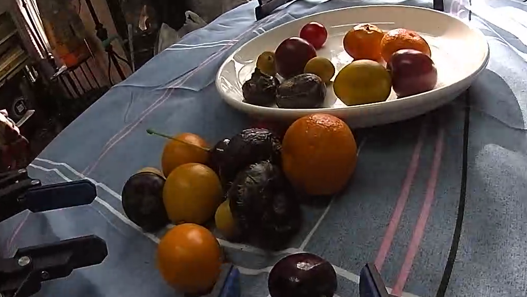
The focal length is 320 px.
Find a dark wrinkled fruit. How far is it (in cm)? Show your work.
Location: (303, 90)
Endpoints: (277, 91), (325, 91)
Span in pixels = 325 - 277 = 48 px
Actual span ≈ 3.8 cm
Distance from the camera = focal length × actual span / span in pixels = 320 × 3.8 / 48 = 25.3 cm
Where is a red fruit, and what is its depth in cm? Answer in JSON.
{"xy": [411, 67], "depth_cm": 20.6}
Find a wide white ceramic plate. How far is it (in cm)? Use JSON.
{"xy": [457, 46], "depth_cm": 25.8}
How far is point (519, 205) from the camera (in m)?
0.140
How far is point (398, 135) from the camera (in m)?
0.211
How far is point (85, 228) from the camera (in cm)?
21.9
